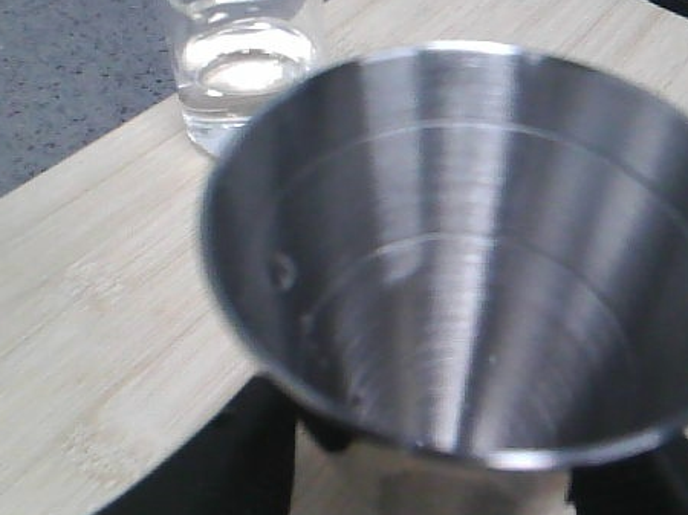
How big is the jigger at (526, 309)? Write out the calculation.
Actual size: about 5.7 cm
Endpoints: (345, 63), (632, 452)
Apparent size = sqrt((632 - 345)^2 + (452 - 63)^2) = 483 px
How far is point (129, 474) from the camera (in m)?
0.158
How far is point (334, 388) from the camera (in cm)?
11.4
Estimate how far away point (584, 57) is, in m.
0.296
